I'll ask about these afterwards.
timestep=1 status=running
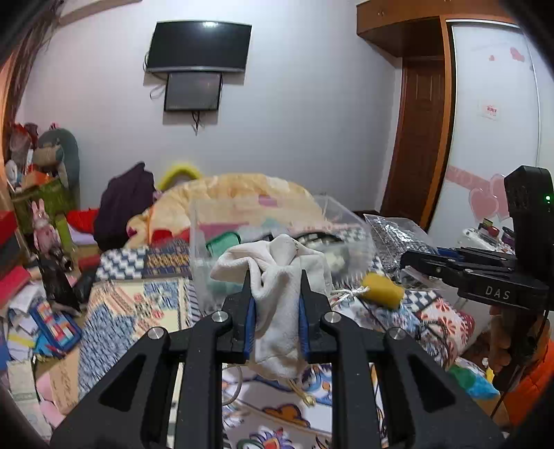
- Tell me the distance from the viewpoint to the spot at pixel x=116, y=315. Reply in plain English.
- Approximately 18.7 cm.
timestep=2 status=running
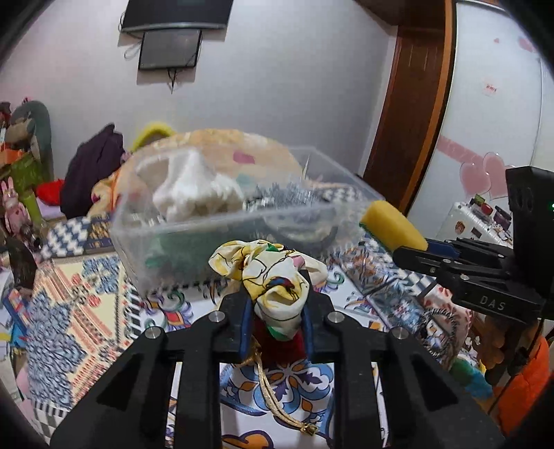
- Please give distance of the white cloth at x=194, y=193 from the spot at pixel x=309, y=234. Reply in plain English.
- Around 11.3 cm.
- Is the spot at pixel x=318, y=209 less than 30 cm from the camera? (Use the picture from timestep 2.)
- yes
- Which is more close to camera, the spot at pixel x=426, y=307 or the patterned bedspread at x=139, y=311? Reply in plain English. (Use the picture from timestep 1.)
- The patterned bedspread at x=139, y=311, by the look of it.
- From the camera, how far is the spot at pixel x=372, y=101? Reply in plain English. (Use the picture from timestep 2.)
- It's roughly 187.7 cm from the lens.
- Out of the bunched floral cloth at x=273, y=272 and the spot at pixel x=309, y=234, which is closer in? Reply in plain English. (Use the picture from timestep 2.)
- That's the bunched floral cloth at x=273, y=272.
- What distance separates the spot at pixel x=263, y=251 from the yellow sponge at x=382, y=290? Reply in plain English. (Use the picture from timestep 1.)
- Close to 20.9 cm.
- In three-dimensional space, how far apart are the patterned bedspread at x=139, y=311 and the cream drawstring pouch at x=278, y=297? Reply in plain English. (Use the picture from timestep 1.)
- Roughly 21.4 cm.
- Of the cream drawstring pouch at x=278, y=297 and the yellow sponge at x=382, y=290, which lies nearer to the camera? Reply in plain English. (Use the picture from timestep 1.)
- The cream drawstring pouch is in front.
